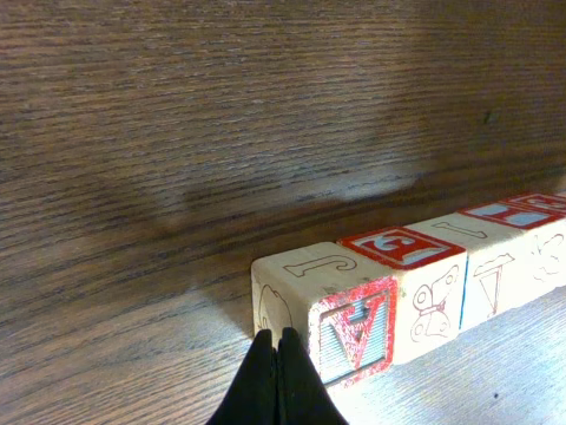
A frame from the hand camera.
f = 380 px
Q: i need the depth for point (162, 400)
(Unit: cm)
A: 11.0
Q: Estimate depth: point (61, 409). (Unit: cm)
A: 9.6
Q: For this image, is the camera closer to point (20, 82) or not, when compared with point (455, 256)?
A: yes
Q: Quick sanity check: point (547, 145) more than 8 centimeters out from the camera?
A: yes
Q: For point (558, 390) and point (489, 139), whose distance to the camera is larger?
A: point (558, 390)
